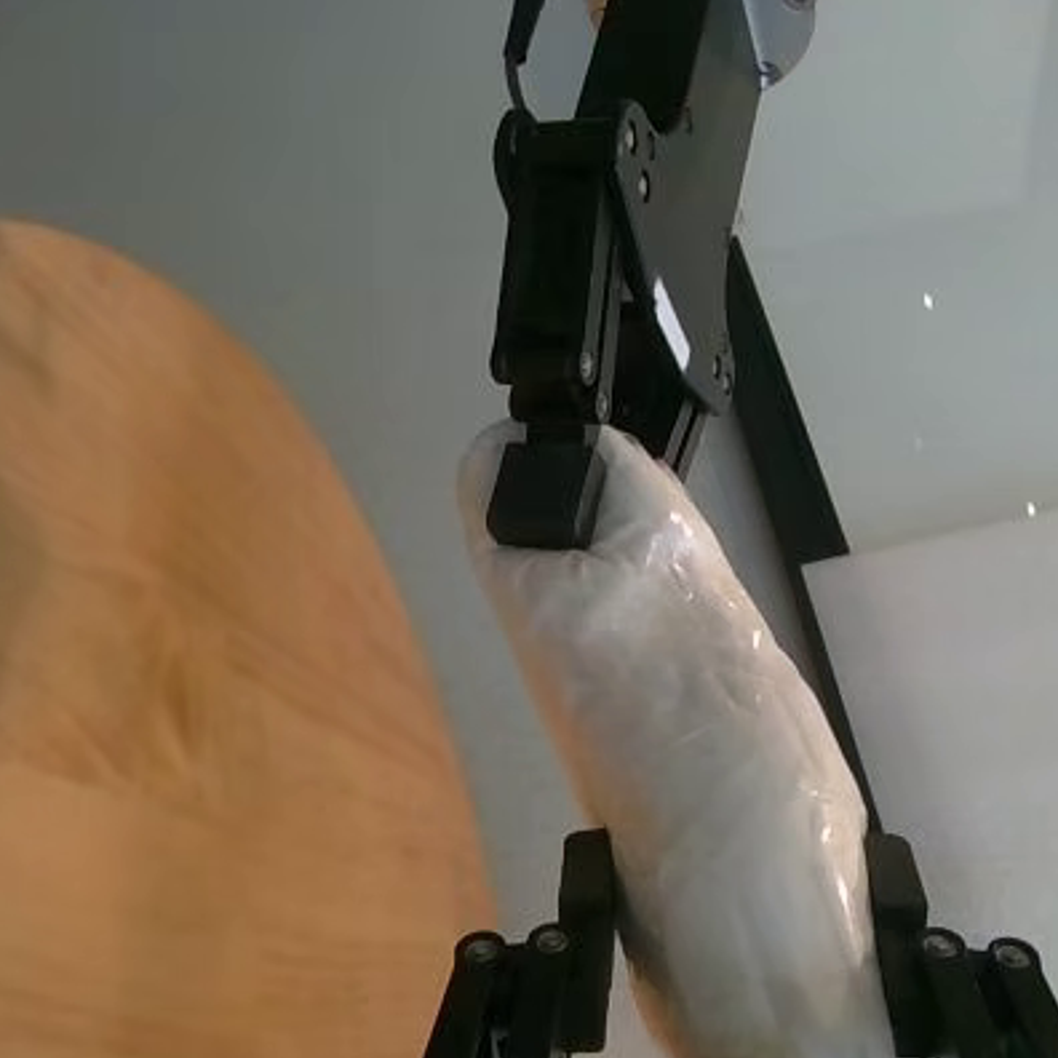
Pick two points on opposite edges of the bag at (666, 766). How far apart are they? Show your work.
True span ~ 4.2 cm
Edges: (577, 799), (820, 709)
Span in pixels = sqrt((820 - 577)**2 + (799 - 709)**2) = 259 px
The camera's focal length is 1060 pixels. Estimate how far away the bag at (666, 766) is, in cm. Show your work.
Distance from the camera = focal length * true span / span in pixels = 1060 * 4.2 / 259 = 17.2 cm
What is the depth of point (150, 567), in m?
0.317
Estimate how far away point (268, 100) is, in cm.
134.2
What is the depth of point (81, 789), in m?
0.258
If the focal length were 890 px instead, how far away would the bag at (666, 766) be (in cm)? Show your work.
Distance from the camera = focal length * true span / span in pixels = 890 * 4.2 / 259 = 14.4 cm
